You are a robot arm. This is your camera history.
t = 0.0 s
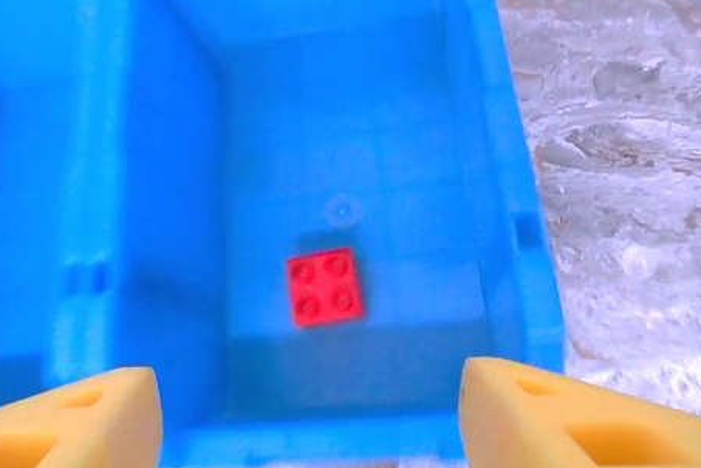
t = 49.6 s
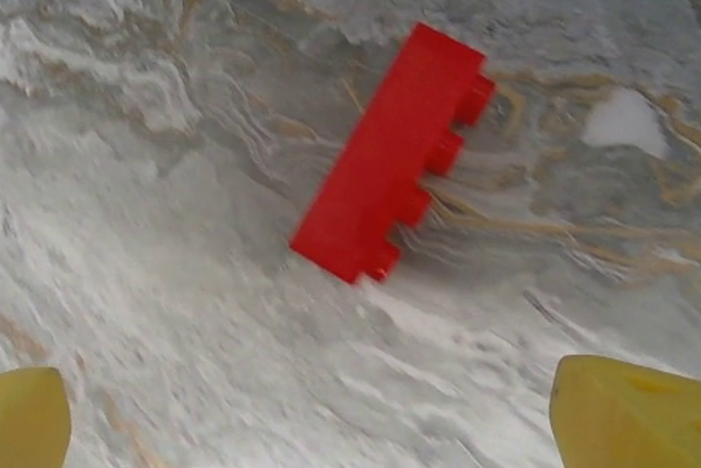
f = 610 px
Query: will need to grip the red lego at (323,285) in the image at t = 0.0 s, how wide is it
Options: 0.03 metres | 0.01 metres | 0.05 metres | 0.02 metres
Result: 0.03 metres
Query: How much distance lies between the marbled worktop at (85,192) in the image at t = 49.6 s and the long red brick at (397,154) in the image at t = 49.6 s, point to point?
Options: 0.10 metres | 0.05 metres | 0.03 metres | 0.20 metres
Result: 0.10 metres
